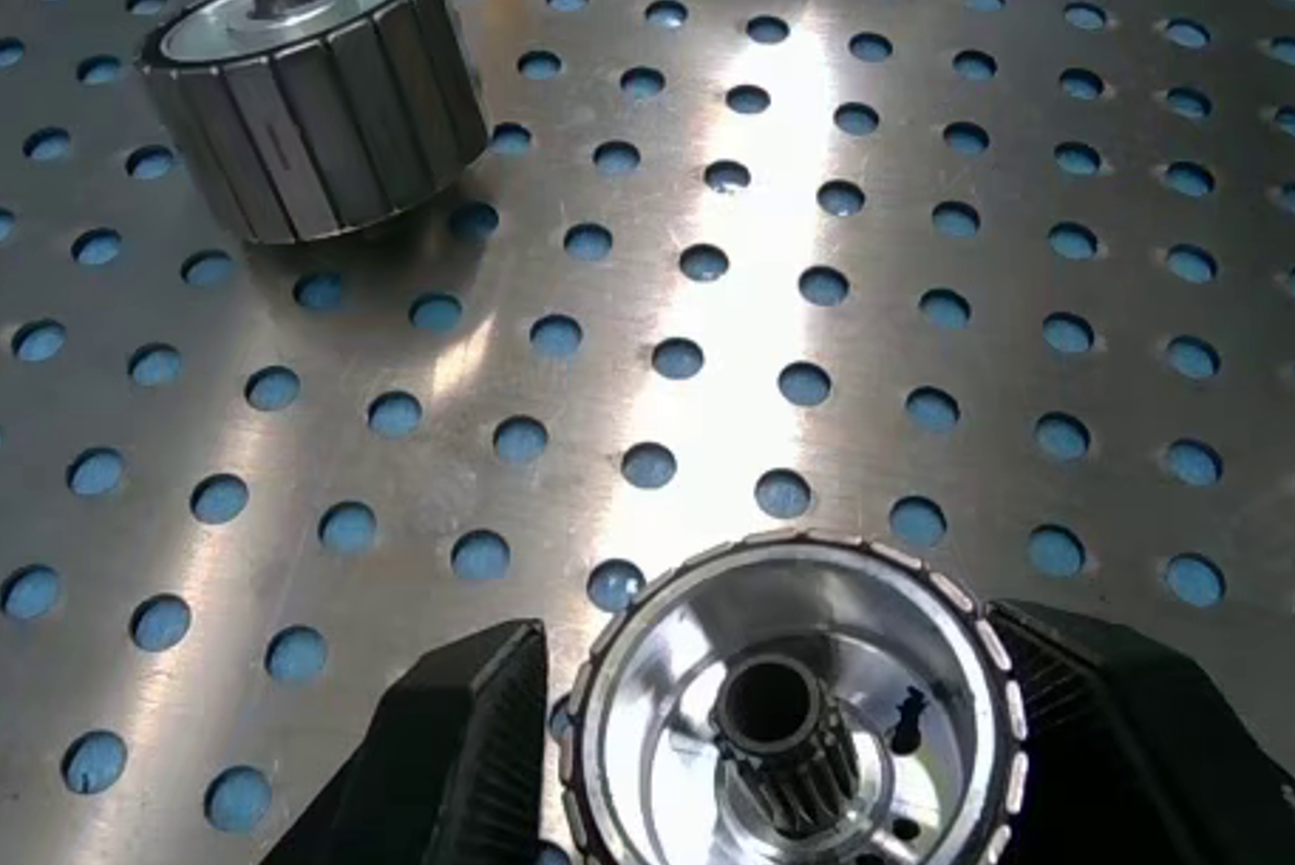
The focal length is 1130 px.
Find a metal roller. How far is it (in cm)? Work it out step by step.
Position in the image: (313, 89)
Edge pixels: (183, 150), (457, 35)
Apparent size = √((457 - 183)² + (150 - 35)²) = 297 px
Real size ≈ 3.6 cm
Depth = focal length × real size / apparent size = 1130 × 3.6 / 297 = 13.7 cm
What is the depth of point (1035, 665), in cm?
9.6
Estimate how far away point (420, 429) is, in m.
0.133
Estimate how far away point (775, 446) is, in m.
0.130
